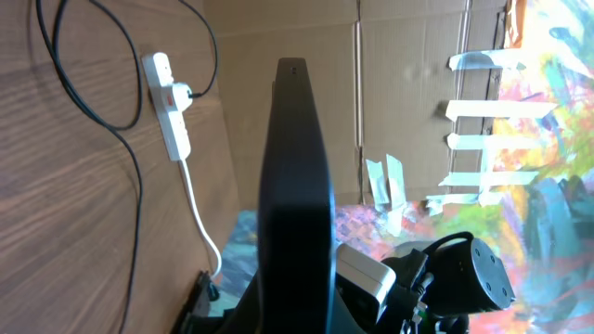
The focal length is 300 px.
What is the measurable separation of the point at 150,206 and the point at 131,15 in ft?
1.089

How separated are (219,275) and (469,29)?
3.265 ft

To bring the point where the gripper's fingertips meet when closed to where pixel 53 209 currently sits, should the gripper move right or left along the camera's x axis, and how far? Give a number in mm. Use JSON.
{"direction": "left", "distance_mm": 277}

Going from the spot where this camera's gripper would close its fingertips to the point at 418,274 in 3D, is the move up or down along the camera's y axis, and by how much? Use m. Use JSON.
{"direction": "down", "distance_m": 0.037}

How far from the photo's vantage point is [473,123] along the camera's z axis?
3.161ft

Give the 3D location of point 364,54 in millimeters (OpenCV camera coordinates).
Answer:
(198, -338, 896)

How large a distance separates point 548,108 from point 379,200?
0.610m

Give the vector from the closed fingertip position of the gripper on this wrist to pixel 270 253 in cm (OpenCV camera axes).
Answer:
(-0.4, -1.7, -3.8)

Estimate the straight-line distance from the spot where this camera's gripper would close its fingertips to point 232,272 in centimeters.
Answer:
122.0

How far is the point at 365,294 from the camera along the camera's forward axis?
0.184 m

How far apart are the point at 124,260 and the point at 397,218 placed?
2.977 feet

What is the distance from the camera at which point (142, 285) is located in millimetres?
491

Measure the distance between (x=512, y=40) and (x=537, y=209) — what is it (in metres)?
0.613

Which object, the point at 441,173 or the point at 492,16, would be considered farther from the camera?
the point at 441,173

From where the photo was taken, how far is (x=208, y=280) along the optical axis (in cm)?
70.6

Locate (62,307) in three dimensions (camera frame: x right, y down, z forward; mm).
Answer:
(-270, 161, 343)

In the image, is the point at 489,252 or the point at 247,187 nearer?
the point at 489,252

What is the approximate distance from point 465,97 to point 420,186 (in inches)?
12.66

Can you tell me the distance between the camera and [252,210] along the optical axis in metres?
1.117

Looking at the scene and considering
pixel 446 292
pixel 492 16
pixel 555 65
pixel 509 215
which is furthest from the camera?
pixel 509 215

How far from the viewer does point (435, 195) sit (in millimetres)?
1062

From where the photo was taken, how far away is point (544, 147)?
3.281ft

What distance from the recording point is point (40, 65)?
0.337 metres

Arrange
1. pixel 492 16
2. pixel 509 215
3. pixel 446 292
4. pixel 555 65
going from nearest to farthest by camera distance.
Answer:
pixel 446 292 < pixel 492 16 < pixel 555 65 < pixel 509 215

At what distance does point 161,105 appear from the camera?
1.851ft

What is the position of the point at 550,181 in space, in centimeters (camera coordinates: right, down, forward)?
(88.5, 4.8, 104.3)

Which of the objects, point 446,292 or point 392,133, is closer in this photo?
point 446,292
